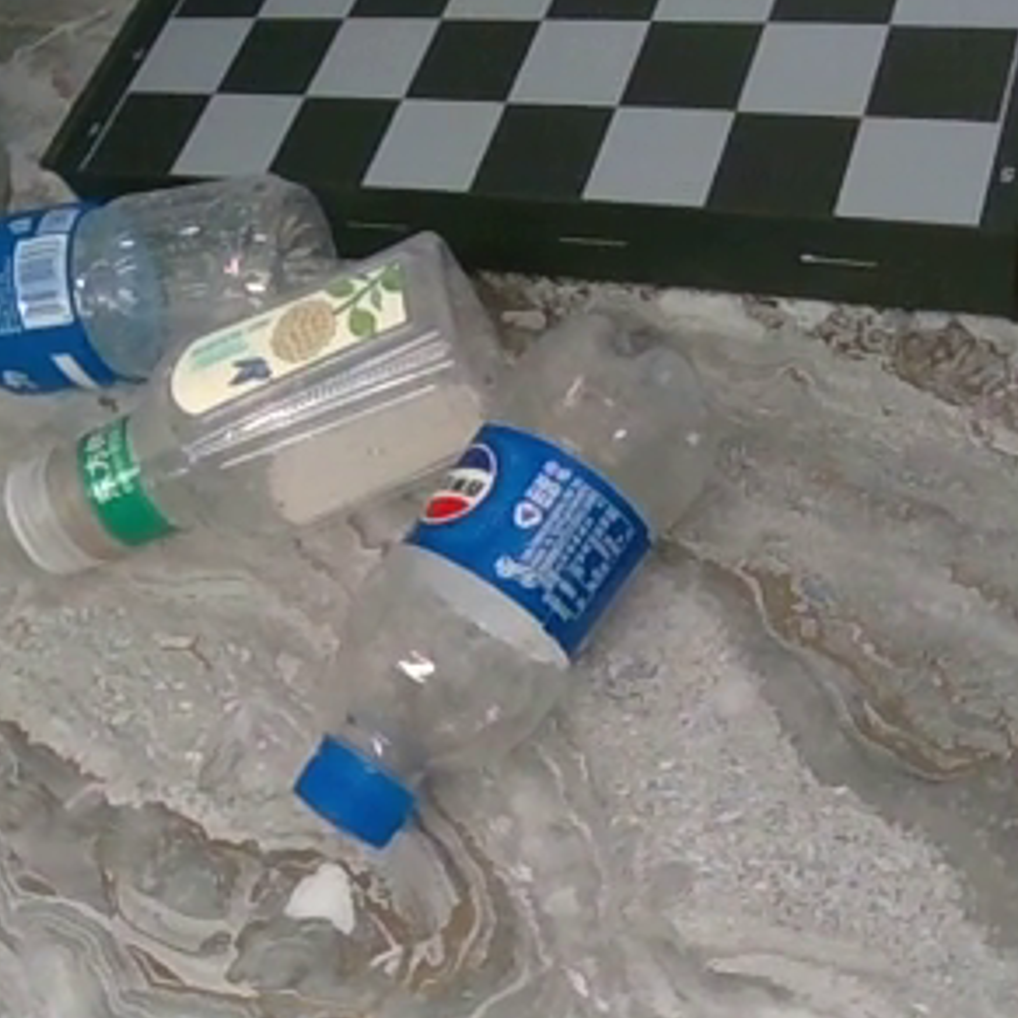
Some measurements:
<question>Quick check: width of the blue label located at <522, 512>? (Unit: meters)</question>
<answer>About 0.039 m.</answer>
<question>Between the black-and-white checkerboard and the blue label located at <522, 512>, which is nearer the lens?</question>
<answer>The blue label.</answer>
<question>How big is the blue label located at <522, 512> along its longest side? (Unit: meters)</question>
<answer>About 0.056 m.</answer>
